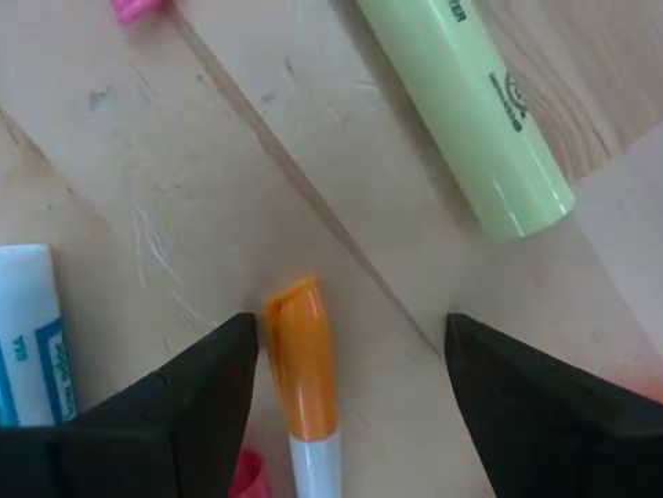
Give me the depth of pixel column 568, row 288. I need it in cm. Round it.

10 centimetres

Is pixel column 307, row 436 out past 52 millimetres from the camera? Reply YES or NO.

YES

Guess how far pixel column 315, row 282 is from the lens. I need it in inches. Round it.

4 inches

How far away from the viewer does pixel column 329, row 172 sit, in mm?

92 millimetres

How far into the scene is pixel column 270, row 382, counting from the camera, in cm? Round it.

10 centimetres

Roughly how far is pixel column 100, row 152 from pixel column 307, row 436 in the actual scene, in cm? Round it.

7 centimetres

